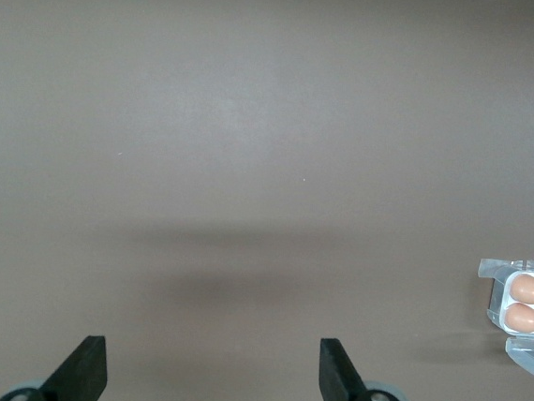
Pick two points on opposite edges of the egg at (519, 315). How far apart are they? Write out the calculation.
Actual size ~ 4.1 cm
Opposite edges: (519, 303), (519, 331)
Size in pixels = 331 - 303 = 28 px
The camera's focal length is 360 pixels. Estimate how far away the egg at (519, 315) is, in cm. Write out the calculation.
Distance = focal length * actual size / size in pixels = 360 * 4.1 / 28 = 52.7 cm
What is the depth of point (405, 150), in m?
0.54
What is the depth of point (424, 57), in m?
0.52
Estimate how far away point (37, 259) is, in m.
0.55
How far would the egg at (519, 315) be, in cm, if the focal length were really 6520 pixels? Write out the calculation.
Distance = focal length * actual size / size in pixels = 6520 * 4.1 / 28 = 954.7 cm
